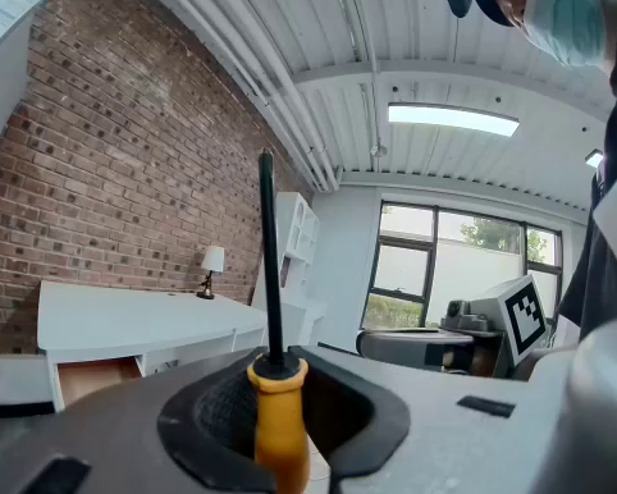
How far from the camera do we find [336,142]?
2712 millimetres

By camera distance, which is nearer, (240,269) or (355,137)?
(240,269)

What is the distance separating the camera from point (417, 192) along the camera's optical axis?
3.132 m

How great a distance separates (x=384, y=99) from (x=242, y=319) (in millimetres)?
2501

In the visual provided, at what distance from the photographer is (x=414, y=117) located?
1.511 m

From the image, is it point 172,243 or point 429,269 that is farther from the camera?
point 429,269

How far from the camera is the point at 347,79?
143.6 centimetres

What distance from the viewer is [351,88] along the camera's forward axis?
177.0cm

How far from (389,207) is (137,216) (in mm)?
3666

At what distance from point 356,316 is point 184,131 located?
310.3 cm

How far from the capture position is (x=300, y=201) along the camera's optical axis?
2211mm

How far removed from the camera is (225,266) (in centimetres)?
163.8

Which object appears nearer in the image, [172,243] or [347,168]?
[172,243]

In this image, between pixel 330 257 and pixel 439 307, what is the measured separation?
201.4 centimetres

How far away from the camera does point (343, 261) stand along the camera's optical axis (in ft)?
10.408

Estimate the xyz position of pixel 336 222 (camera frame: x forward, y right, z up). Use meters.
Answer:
(3.356, 0.479, 0.432)

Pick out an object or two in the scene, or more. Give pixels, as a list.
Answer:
- screwdriver (277, 338)

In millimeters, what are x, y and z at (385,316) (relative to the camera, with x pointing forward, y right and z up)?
(3075, 1311, -1146)
